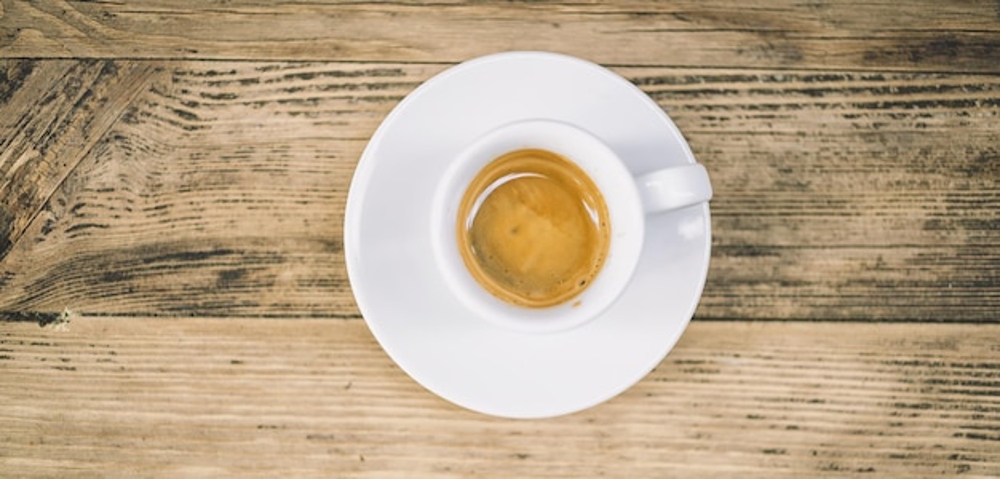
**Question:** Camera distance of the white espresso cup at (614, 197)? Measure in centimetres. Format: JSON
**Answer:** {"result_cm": 33.0}

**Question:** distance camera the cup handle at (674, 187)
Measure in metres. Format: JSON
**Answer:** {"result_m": 0.316}

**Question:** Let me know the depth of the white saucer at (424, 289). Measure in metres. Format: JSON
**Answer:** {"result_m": 0.357}

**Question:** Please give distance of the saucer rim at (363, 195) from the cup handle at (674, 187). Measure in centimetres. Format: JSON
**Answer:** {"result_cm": 10.3}

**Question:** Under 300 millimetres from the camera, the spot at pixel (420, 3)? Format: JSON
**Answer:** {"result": false}

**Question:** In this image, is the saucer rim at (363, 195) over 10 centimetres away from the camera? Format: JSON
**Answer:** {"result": true}

